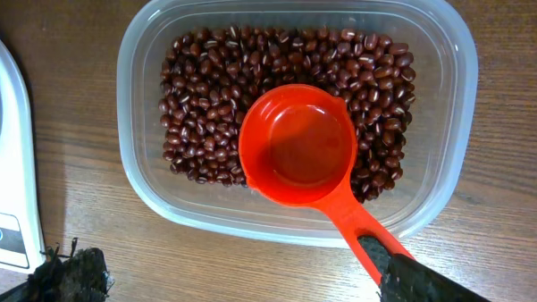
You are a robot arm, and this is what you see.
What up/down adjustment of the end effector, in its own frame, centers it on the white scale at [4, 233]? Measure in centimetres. 9.2 cm down
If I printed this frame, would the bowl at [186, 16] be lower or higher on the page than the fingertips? Higher
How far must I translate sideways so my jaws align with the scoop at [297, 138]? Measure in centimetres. 2.6 cm to the right
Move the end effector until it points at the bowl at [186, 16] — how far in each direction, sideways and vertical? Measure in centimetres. 3.1 cm to the left / 7.6 cm up
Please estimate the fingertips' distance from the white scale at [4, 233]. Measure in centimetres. Around 26.8 cm
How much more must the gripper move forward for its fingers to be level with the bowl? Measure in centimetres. Around 8.5 cm
